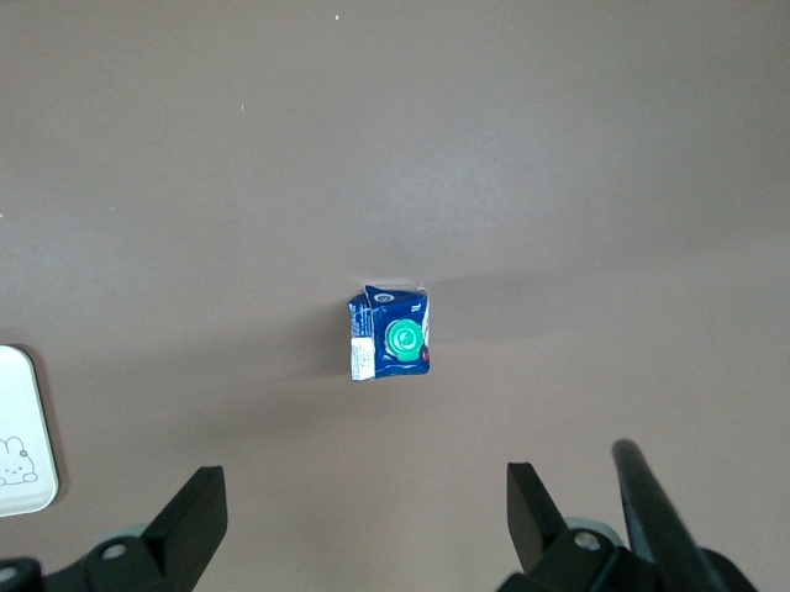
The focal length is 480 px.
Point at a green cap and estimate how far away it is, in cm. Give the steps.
Pixel: (404, 338)
Opposite edges: (404, 320), (404, 360)
Size in the image = 360 - 320 = 40 px
Real size ≈ 3.5 cm
Depth = focal length * real size / size in the image = 480 * 3.5 / 40 = 42.0 cm
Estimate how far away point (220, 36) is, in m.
0.563
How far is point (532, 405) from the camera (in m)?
0.622
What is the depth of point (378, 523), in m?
0.638
